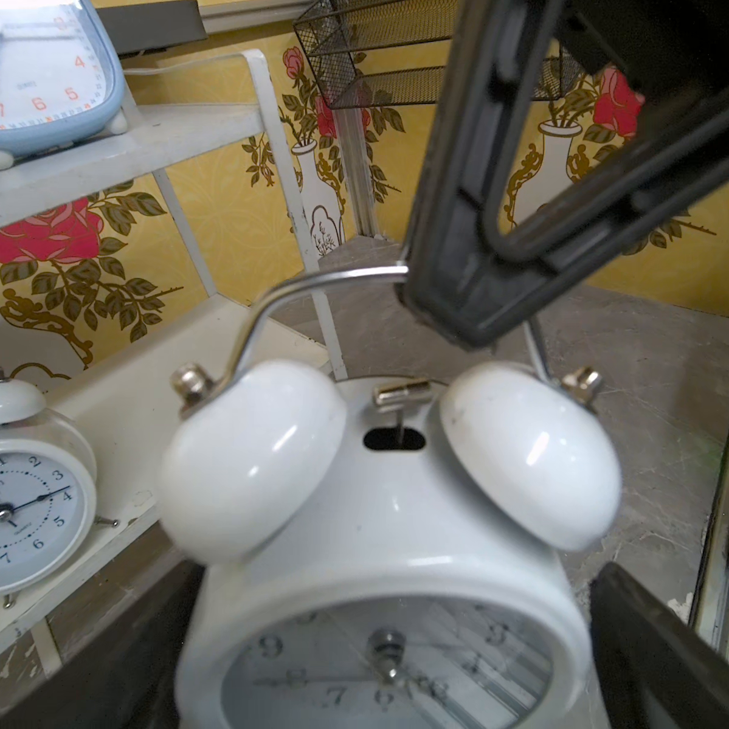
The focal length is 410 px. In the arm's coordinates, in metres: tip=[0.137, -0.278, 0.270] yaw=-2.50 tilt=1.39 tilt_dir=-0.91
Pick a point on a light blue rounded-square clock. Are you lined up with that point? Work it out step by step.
Light blue rounded-square clock: at (4, 73)
Spot straight below the gripper: (423, 720)
Error right in the picture ≈ -0.170 m
Error up in the picture ≈ 0.180 m
Picture right, in the arm's axes = (cos(yaw), sin(yaw)) = (cos(-2.50), sin(-2.50)) = (-0.801, -0.598)
Picture up, in the arm's axes = (-sin(yaw), cos(yaw)) = (0.598, -0.801)
Move = error right × picture right + error up × picture up = -0.170 × (-0.801, -0.598) + 0.180 × (0.598, -0.801) = (0.244, -0.043) m
Goal = tip + move = (0.137, -0.278) + (0.244, -0.043) = (0.381, -0.321) m
Length of the move = √(0.244² + (-0.043)²) = 0.248 m
Lined up (within 0.02 m)? 0.248 ≥ 0.02, so no
